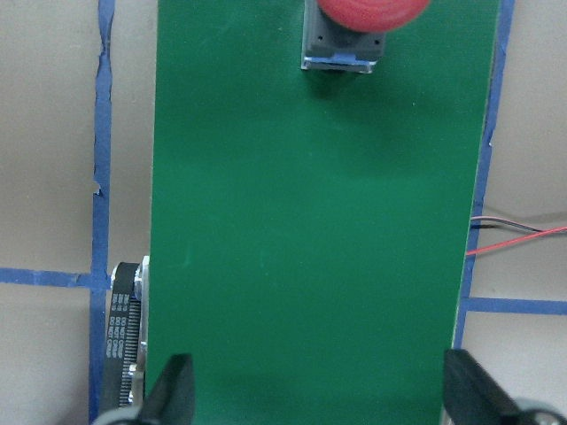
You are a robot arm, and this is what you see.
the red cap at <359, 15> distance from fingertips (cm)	12.6
